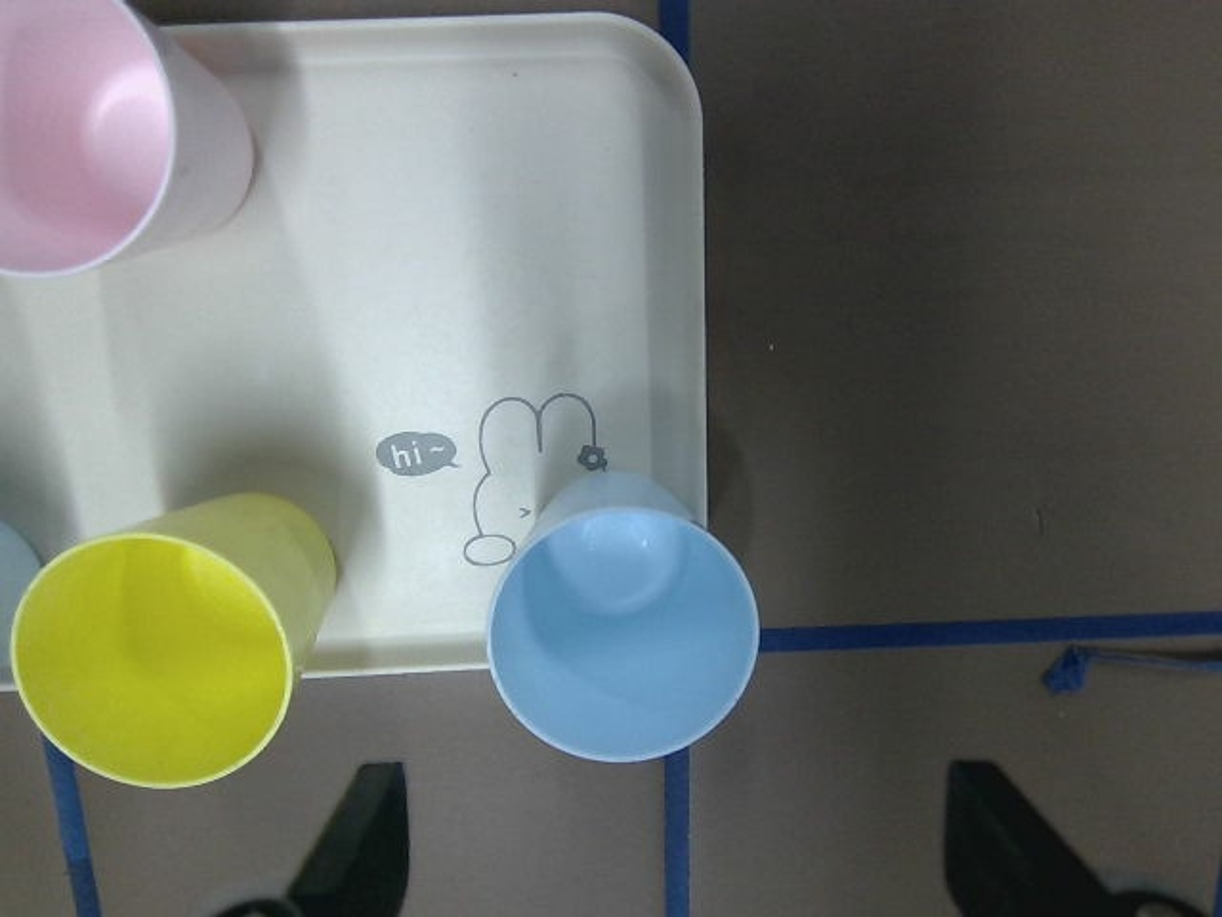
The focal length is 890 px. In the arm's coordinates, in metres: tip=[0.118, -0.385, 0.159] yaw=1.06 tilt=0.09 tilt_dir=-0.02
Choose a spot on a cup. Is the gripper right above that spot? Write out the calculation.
Cup: pixel (163, 639)
Spot straight below the gripper: (632, 532)
Gap right in the image ≈ -0.153 m
Gap up in the image ≈ -0.019 m
Image right, in the arm's axes = (cos(yaw), sin(yaw)) = (cos(1.06), sin(1.06)) = (0.489, 0.872)
Image up, in the arm's axes = (-sin(yaw), cos(yaw)) = (-0.872, 0.489)
Move = gap right × image right + gap up × image up = -0.153 × (0.489, 0.872) + (-0.019) × (-0.872, 0.489) = (-0.058, -0.143) m
Goal = tip + move = (0.118, -0.385) + (-0.058, -0.143) = (0.060, -0.528) m
Distance to move = √((-0.058)² + (-0.143)²) = 0.154 m
Lined up (within 0.02 m)? 0.154 ≥ 0.02, so no
